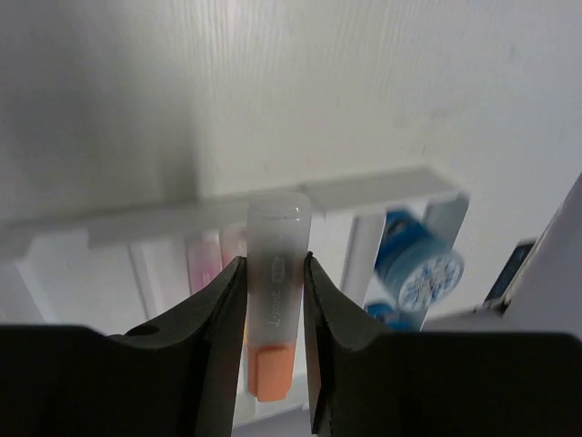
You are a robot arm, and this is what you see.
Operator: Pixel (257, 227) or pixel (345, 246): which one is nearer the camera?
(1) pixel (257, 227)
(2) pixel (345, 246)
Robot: (1) pixel (257, 227)
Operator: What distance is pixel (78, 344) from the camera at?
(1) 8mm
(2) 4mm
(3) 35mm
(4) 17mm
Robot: (3) 35mm
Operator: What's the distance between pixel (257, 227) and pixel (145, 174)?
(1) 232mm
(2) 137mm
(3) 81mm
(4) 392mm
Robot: (2) 137mm
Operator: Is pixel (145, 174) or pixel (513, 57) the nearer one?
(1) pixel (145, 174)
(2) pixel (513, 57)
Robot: (1) pixel (145, 174)
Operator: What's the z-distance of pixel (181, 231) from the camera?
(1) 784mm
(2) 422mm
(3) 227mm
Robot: (3) 227mm
